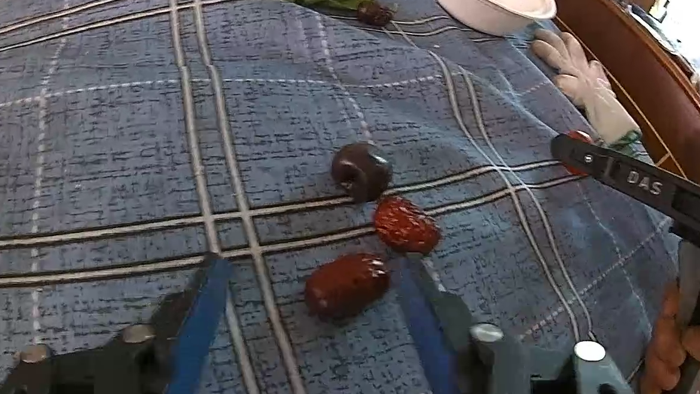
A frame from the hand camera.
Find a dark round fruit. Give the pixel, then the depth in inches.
(361,171), 6 inches
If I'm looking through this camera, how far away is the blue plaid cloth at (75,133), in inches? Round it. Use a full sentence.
The distance between the lens and the blue plaid cloth at (75,133) is 5 inches.
